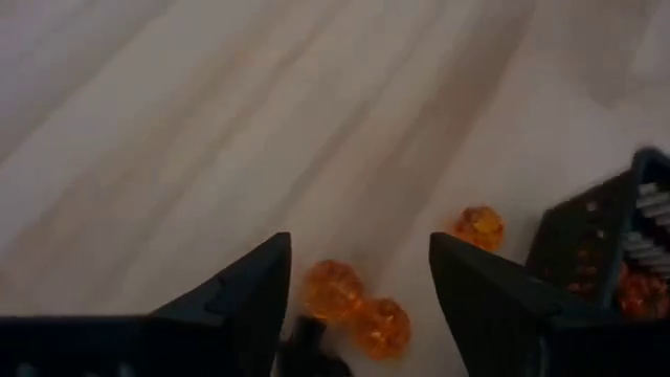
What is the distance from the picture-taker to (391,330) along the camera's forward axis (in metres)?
0.132

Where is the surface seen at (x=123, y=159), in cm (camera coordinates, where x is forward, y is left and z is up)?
(13.1, 8.3, 1.2)

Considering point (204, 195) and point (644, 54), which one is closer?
point (204, 195)

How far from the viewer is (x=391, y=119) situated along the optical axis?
6.40 inches

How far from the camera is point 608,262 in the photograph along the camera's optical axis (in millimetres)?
112

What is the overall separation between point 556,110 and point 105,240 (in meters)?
0.228

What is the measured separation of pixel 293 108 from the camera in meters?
0.152

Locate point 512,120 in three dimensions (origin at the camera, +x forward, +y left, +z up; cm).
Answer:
(18.0, -9.4, 3.8)

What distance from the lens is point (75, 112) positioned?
5.12 inches

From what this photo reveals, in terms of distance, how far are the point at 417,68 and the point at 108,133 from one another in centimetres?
14.2

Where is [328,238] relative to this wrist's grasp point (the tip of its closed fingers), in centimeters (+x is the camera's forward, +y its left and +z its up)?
(3.5, 1.4, -0.1)

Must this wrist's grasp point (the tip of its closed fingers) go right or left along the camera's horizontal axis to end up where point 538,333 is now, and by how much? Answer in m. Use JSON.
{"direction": "right", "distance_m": 0.026}

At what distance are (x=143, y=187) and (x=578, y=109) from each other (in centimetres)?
22.8

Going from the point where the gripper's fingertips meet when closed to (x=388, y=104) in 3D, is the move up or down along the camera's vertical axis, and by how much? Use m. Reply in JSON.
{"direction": "up", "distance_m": 0.061}

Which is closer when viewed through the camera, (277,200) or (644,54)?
(277,200)

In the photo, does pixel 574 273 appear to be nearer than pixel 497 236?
Yes

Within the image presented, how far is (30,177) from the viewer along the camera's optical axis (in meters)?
0.122

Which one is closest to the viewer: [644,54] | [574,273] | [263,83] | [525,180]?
[574,273]

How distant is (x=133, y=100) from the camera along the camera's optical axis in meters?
0.136

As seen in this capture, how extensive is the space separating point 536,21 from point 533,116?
63mm

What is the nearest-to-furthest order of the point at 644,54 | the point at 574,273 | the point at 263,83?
the point at 574,273 → the point at 263,83 → the point at 644,54

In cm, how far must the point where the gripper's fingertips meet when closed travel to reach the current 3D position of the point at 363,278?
3.9

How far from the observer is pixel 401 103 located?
0.166 meters

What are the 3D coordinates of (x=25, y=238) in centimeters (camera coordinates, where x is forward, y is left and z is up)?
(11.8, 11.0, -1.6)

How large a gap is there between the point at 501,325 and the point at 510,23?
0.188 metres

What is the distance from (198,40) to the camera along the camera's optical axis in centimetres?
14.7

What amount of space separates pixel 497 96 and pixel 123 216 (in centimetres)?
18.6
